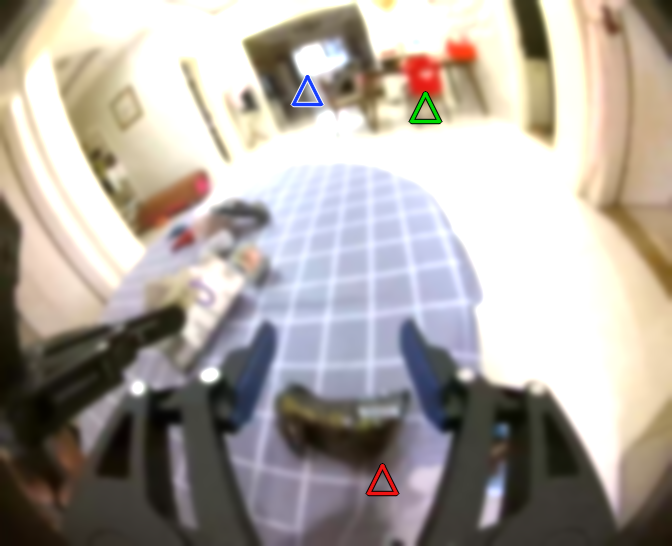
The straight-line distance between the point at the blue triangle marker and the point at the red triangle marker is 548 cm.
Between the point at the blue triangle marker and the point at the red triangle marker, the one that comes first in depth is the point at the red triangle marker.
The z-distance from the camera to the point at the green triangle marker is 278 cm.
